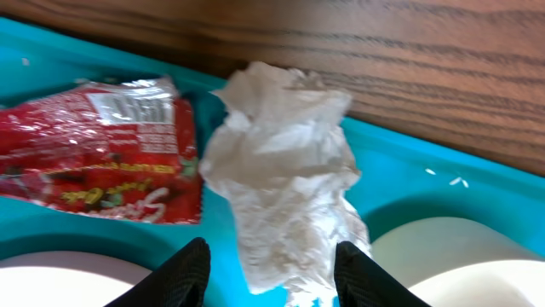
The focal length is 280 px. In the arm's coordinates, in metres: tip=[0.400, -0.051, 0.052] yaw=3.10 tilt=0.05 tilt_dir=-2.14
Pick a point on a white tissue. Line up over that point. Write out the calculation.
White tissue: pixel (278, 166)
Where the gripper would land: (270, 217)
Error right in the image: about 0.003 m
Error up in the image: about 0.021 m
Image right, in the arm's axes = (cos(yaw), sin(yaw)) = (cos(3.10), sin(3.10)) = (-0.999, 0.042)
Image up, in the arm's axes = (-sin(yaw), cos(yaw)) = (-0.042, -0.999)
Move = error right * image right + error up * image up = 0.003 * (-0.999, 0.042) + 0.021 * (-0.042, -0.999) = (-0.004, -0.021) m
Goal = tip + move = (0.400, -0.051) + (-0.004, -0.021) = (0.396, -0.072) m
Length of the move = sqrt((-0.004)^2 + (-0.021)^2) = 0.021 m
Lined up to begin with (within 0.02 m)? 0.021 >= 0.02, so no
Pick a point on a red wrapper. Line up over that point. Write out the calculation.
Red wrapper: pixel (99, 148)
Where the gripper would land: (270, 217)
Error right in the image: about -0.077 m
Error up in the image: about 0.021 m
Image right, in the arm's axes = (cos(yaw), sin(yaw)) = (cos(3.10), sin(3.10)) = (-0.999, 0.042)
Image up, in the arm's axes = (-sin(yaw), cos(yaw)) = (-0.042, -0.999)
Move = error right * image right + error up * image up = -0.077 * (-0.999, 0.042) + 0.021 * (-0.042, -0.999) = (0.076, -0.024) m
Goal = tip + move = (0.400, -0.051) + (0.076, -0.024) = (0.476, -0.075) m
Length of the move = sqrt(0.076^2 + (-0.024)^2) = 0.080 m
Lined up to begin with (within 0.02 m)? 0.080 >= 0.02, so no
